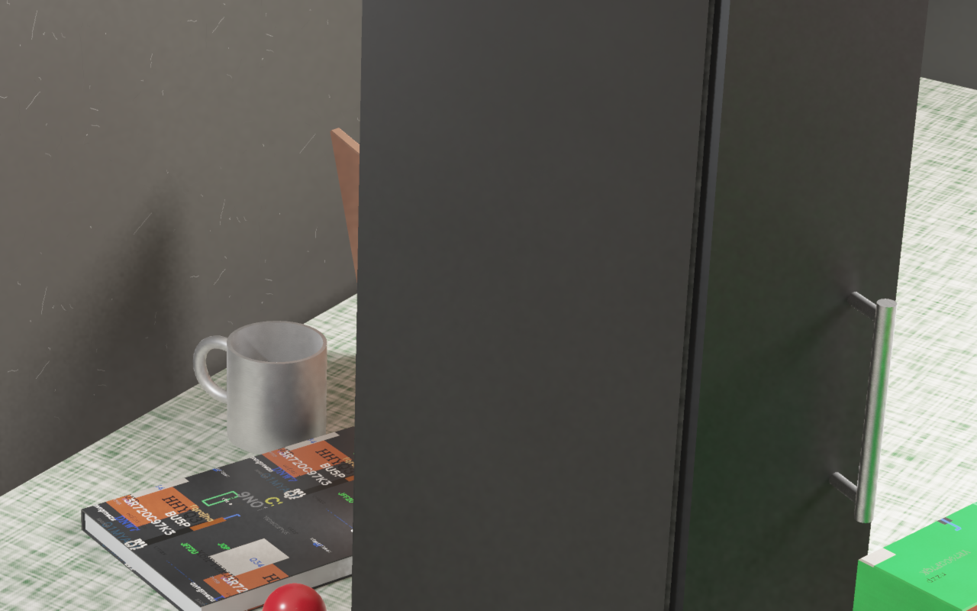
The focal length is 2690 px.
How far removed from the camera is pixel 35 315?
2.041m

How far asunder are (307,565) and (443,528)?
0.992 feet

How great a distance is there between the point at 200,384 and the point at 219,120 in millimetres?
242

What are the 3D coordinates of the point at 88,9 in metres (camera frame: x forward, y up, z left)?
(2.001, 0.220, 0.298)

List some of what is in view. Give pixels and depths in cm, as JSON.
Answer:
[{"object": "book", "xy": [238, 527], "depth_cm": 187.8}]

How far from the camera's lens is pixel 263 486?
193.3 cm

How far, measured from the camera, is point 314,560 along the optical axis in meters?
1.839

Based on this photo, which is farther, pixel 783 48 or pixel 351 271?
pixel 351 271

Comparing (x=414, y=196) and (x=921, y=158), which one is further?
(x=921, y=158)

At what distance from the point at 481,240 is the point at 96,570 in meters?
0.514

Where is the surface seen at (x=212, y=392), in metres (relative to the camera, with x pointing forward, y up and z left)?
(2.055, -0.066, 0.211)

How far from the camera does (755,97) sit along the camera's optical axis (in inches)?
54.38

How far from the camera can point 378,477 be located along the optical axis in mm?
1557

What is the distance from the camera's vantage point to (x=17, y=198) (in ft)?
6.521

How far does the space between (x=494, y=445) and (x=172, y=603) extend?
388 mm

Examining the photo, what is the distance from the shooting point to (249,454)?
6.602 ft

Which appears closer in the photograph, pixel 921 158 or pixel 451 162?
pixel 451 162

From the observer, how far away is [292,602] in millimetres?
1746
